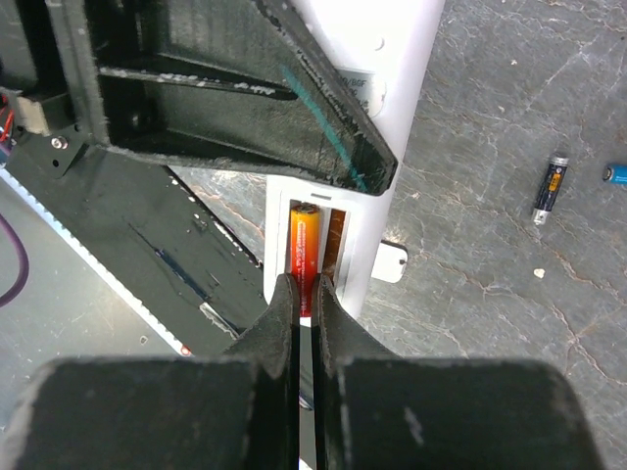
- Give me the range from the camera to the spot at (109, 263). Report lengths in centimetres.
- 34.3 centimetres
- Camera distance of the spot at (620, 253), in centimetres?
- 24.1 centimetres
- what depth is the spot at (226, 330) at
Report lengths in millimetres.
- 332 millimetres
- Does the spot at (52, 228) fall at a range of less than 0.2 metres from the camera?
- no
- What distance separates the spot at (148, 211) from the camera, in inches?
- 12.5 inches
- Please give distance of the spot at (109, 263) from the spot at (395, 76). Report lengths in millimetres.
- 326 millimetres
